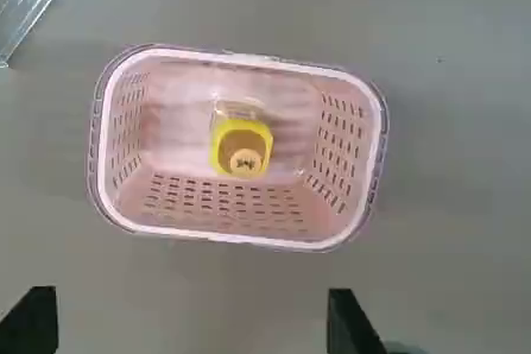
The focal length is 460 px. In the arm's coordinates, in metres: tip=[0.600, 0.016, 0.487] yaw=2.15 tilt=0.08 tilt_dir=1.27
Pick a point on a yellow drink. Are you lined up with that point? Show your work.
Yellow drink: pixel (240, 147)
Spot straight below the gripper: (200, 115)
Error right in the image: about 0.041 m
Error up in the image: about -0.010 m
Image right, in the arm's axes = (cos(yaw), sin(yaw)) = (cos(2.15), sin(2.15)) = (-0.547, 0.837)
Image up, in the arm's axes = (-sin(yaw), cos(yaw)) = (-0.837, -0.547)
Move = error right * image right + error up * image up = 0.041 * (-0.547, 0.837) + (-0.010) * (-0.837, -0.547) = (-0.014, 0.040) m
Goal = tip + move = (0.600, 0.016) + (-0.014, 0.040) = (0.586, 0.056) m
Length of the move = sqrt((-0.014)^2 + 0.040^2) = 0.042 m
Lined up (within 0.02 m)? 0.042 >= 0.02, so no
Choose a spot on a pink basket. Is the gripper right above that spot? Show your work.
Pink basket: pixel (130, 198)
Spot straight below the gripper: (200, 115)
Error right in the image: about -0.081 m
Error up in the image: about -0.080 m
Image right, in the arm's axes = (cos(yaw), sin(yaw)) = (cos(2.15), sin(2.15)) = (-0.547, 0.837)
Image up, in the arm's axes = (-sin(yaw), cos(yaw)) = (-0.837, -0.547)
Move = error right * image right + error up * image up = -0.081 * (-0.547, 0.837) + (-0.080) * (-0.837, -0.547) = (0.111, -0.024) m
Goal = tip + move = (0.600, 0.016) + (0.111, -0.024) = (0.711, -0.008) m
Length of the move = sqrt(0.111^2 + (-0.024)^2) = 0.114 m
Lined up (within 0.02 m)? 0.114 >= 0.02, so no
